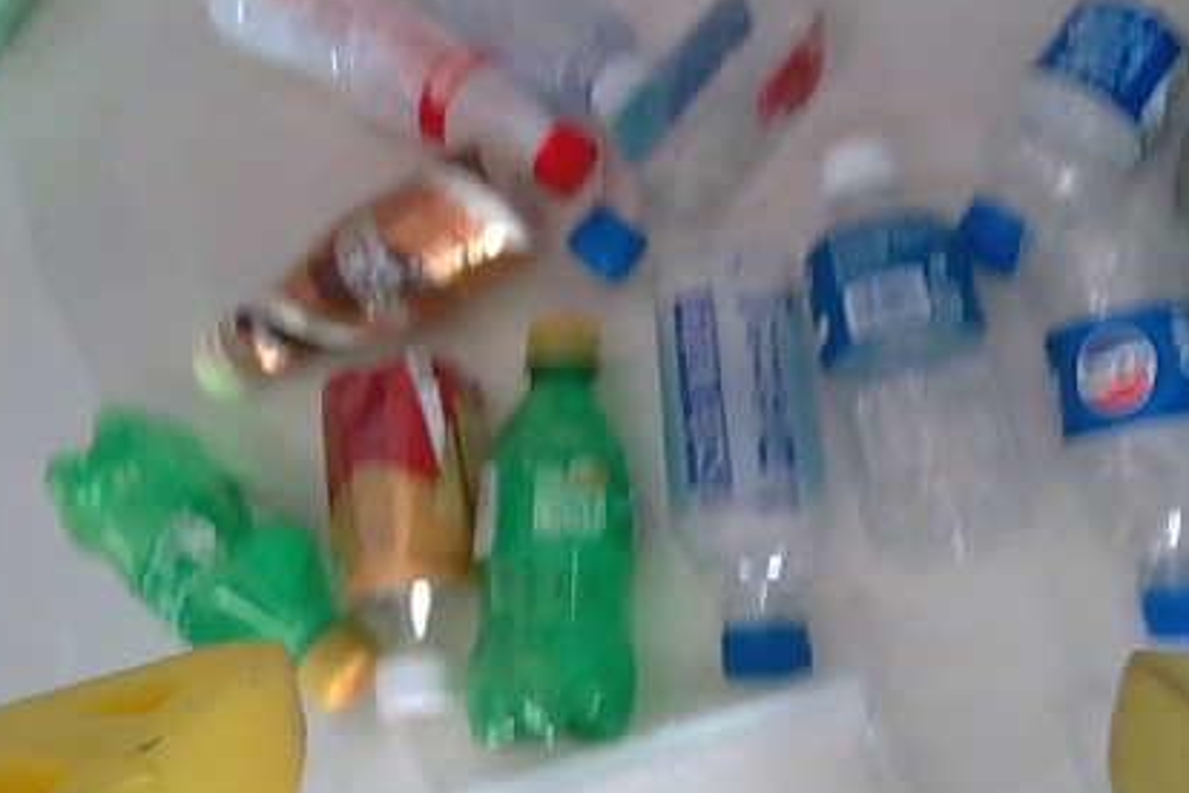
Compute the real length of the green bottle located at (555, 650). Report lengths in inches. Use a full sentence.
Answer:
The estimated length of the green bottle located at (555, 650) is 6.2 inches.
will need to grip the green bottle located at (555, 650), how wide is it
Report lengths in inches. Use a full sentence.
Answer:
The width across the green bottle located at (555, 650) works out to 2.1 inches.
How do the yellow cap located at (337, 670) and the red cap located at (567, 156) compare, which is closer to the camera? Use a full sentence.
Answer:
Of the yellow cap located at (337, 670) and the red cap located at (567, 156), the one in front from the camera's view is the yellow cap.
